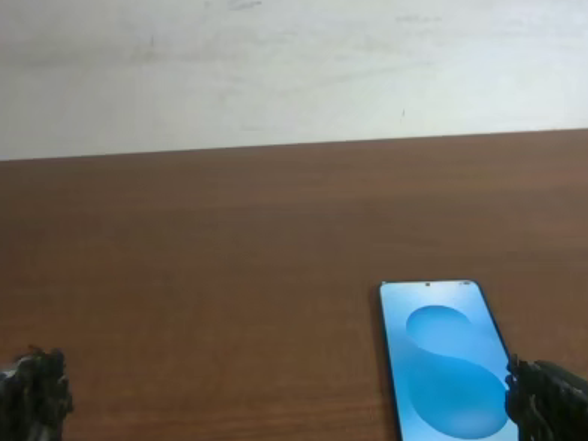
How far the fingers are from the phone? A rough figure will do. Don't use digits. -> twenty-five centimetres
